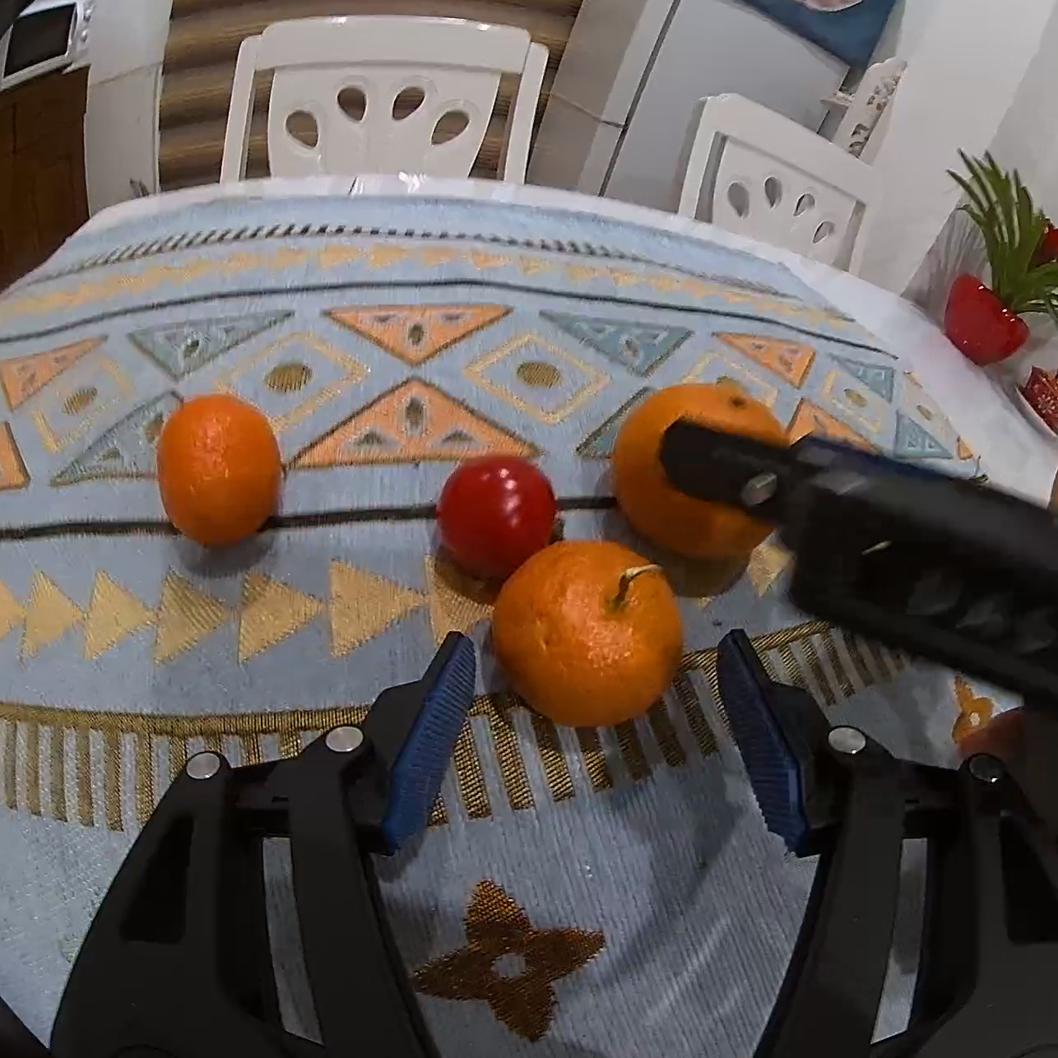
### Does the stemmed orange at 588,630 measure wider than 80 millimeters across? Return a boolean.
False

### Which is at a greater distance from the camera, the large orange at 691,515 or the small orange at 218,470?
The large orange sits farther back.

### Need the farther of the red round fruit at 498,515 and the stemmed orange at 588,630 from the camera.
The red round fruit is the more distant one.

